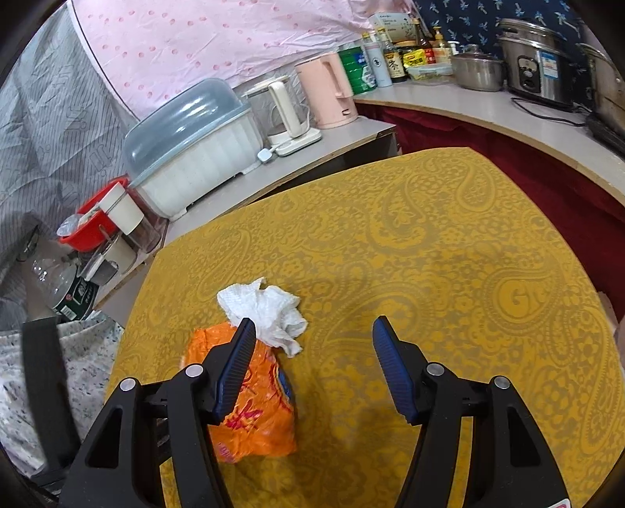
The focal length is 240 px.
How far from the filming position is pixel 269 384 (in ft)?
0.567

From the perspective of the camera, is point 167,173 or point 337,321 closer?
point 337,321

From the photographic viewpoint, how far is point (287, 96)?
51.4cm

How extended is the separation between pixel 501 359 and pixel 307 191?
35.7cm

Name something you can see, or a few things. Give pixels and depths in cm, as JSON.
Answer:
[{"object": "wrapper", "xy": [254, 410], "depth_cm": 15.5}]

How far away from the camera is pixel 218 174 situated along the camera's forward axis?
1.965ft

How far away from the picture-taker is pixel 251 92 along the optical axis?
1.747ft

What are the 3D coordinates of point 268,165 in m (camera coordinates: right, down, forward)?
(-0.126, -0.266, 0.622)

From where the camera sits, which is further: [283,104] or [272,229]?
[283,104]

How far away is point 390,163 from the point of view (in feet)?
1.190

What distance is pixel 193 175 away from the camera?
559 mm

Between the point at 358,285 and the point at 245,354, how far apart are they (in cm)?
15.6

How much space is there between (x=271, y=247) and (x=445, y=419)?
0.298 metres

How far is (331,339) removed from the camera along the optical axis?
206 millimetres

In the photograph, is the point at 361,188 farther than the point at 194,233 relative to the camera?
No

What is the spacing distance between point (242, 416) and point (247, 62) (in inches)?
36.06

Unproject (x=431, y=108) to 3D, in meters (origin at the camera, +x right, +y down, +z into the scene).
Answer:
(0.274, -0.362, 0.435)

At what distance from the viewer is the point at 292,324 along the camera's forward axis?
0.705ft
